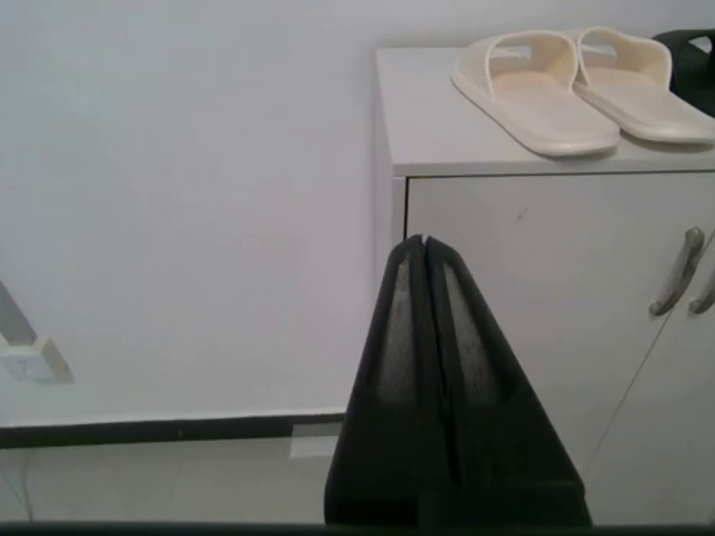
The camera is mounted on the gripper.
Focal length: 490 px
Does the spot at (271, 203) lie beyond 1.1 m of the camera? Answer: No.
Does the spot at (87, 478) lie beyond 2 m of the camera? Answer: No.
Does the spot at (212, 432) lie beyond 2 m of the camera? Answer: No.
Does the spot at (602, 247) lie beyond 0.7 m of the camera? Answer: No.
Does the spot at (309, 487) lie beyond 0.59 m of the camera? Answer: Yes.
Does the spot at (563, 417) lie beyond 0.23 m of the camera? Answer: Yes.
